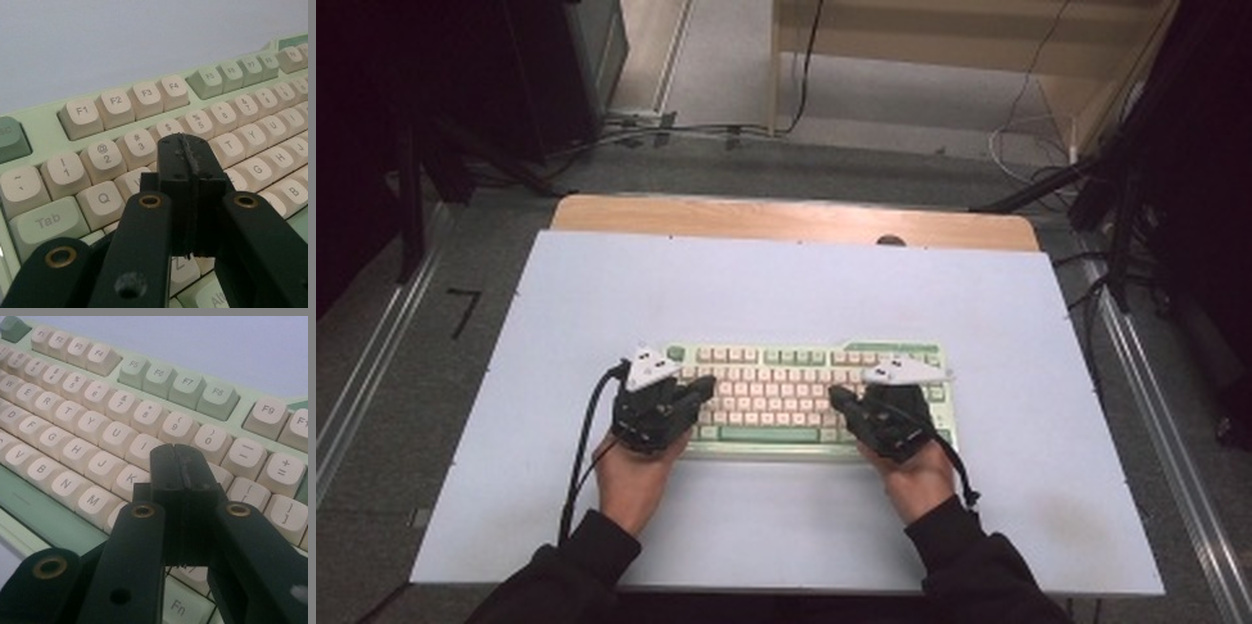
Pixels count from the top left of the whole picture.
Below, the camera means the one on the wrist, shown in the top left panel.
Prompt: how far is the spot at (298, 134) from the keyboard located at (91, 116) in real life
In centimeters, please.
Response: 13.0 cm

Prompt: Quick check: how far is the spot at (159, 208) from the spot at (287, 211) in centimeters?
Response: 9.5 cm

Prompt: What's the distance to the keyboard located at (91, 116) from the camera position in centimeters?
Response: 13.8 cm

